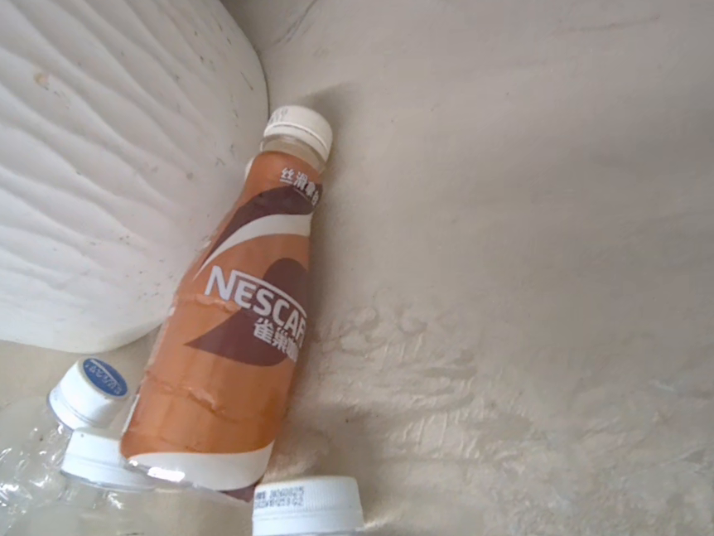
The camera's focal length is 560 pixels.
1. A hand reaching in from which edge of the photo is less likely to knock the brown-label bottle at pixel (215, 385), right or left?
right
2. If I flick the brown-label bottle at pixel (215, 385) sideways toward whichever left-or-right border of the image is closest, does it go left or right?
left
